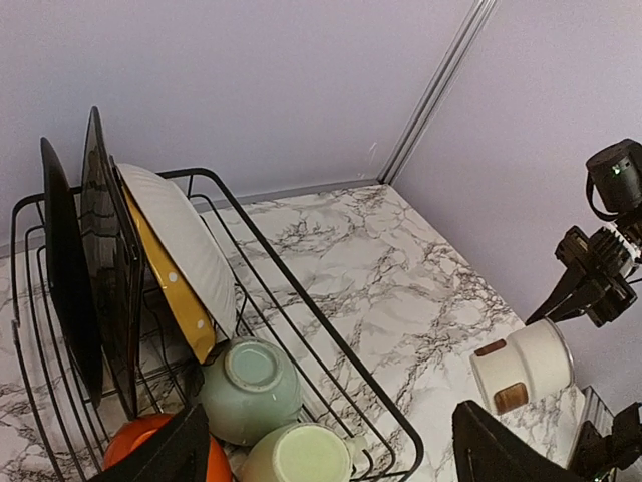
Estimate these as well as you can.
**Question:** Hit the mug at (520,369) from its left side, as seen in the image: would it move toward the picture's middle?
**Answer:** no

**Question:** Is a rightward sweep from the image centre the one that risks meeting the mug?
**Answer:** yes

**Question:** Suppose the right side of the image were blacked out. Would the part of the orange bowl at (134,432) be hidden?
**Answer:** no

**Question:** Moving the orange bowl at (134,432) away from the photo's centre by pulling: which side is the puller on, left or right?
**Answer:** left

